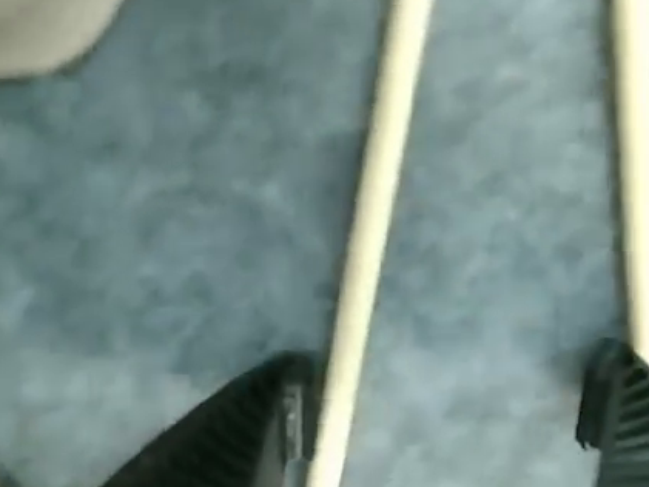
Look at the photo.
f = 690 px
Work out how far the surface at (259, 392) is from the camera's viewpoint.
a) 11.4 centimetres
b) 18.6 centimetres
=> a) 11.4 centimetres
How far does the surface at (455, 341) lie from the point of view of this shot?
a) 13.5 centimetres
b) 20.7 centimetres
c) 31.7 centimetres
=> a) 13.5 centimetres
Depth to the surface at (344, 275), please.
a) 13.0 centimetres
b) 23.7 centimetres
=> a) 13.0 centimetres
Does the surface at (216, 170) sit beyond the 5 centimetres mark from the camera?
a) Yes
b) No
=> a) Yes
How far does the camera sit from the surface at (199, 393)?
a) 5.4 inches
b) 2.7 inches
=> a) 5.4 inches
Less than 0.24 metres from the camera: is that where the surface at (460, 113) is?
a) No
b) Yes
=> b) Yes
